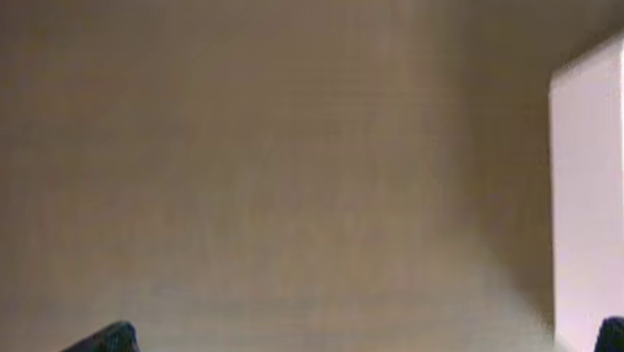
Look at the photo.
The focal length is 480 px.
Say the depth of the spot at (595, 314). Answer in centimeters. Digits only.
24.5
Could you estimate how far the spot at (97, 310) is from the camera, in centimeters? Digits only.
36.9
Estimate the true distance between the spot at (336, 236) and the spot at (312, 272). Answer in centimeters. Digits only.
3.0
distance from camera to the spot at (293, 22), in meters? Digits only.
0.353
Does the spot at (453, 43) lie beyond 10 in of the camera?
Yes
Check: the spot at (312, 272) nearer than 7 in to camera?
No
